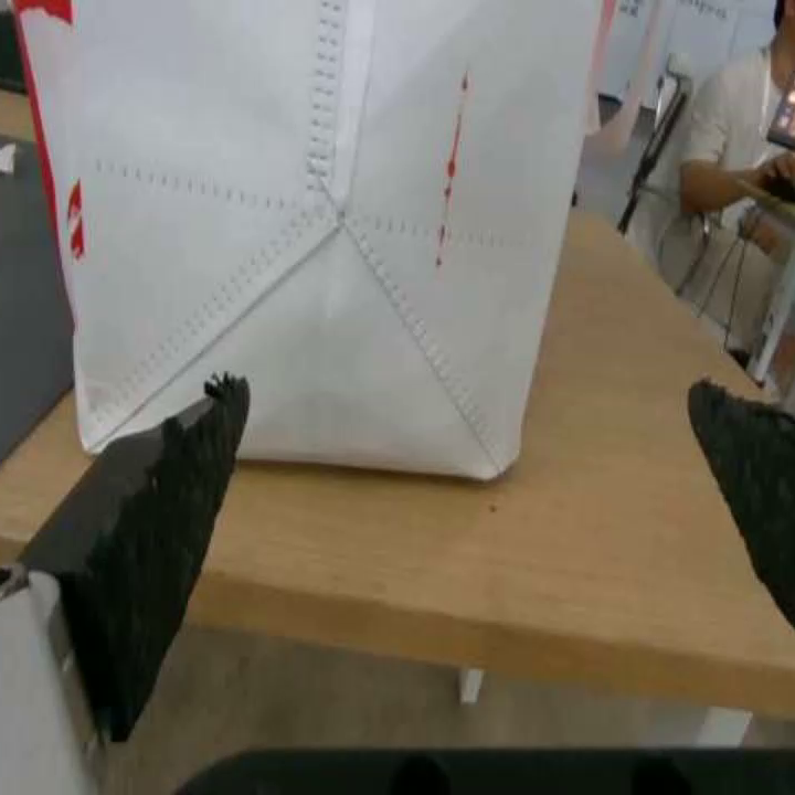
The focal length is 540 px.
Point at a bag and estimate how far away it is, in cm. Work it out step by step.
Pixel: (338, 222)
Edge pixels: (59, 240), (563, 240)
Size in pixels = 563 - 59 = 504 px
Actual size ≈ 21.1 cm
Depth = focal length · actual size / size in pixels = 540 · 21.1 / 504 = 22.6 cm
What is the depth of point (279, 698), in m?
1.021
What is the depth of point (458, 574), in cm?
23.4
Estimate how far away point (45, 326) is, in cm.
31.0
